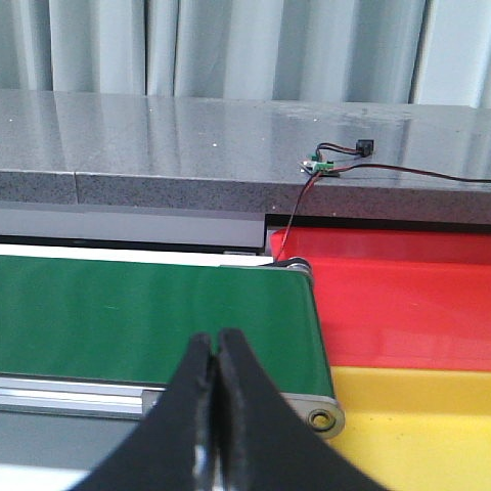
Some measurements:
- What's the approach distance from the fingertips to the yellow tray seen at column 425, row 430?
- Approximately 19cm
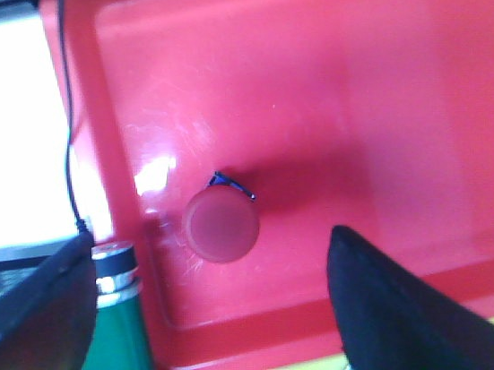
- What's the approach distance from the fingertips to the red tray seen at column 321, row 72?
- Approximately 19cm
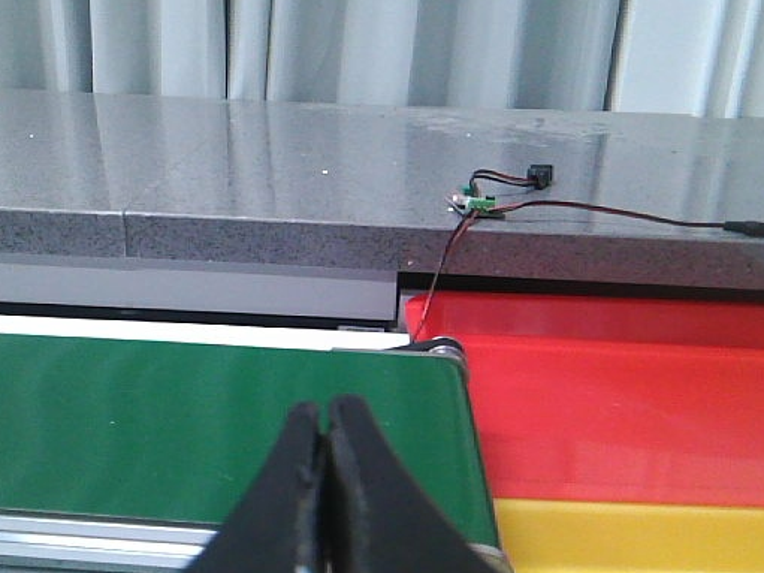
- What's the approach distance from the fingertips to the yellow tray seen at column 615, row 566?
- Approximately 19cm
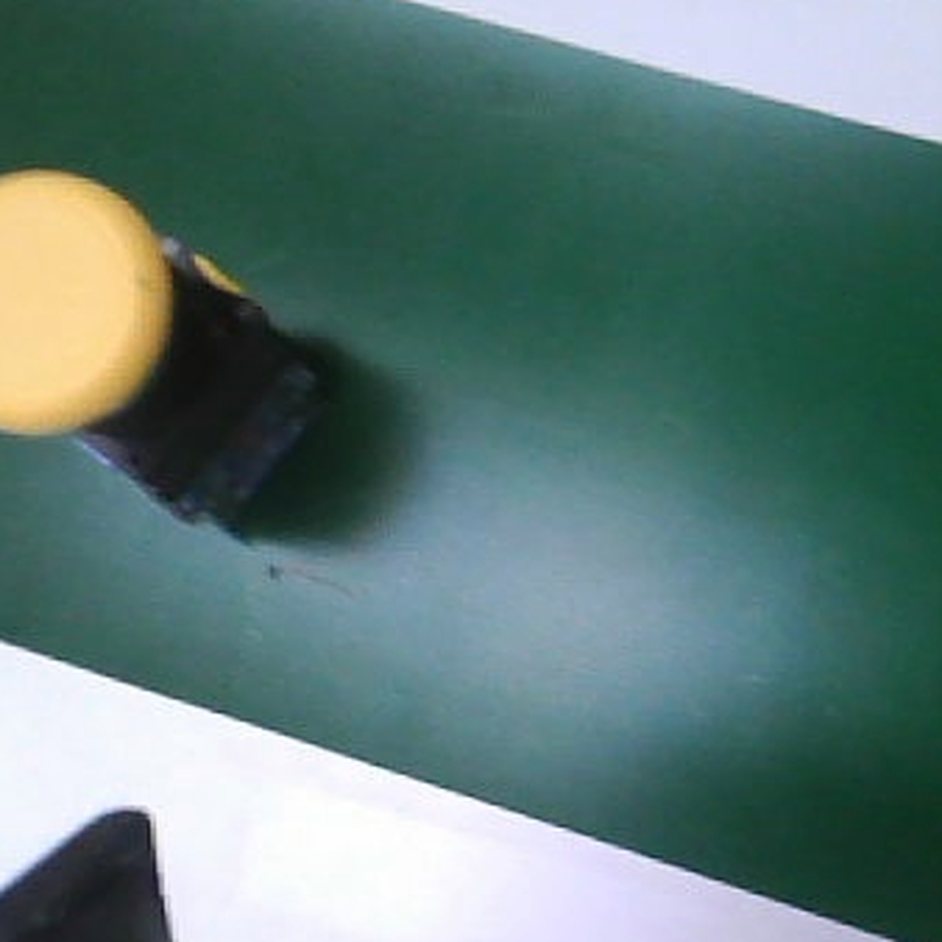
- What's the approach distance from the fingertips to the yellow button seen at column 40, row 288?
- Approximately 9cm
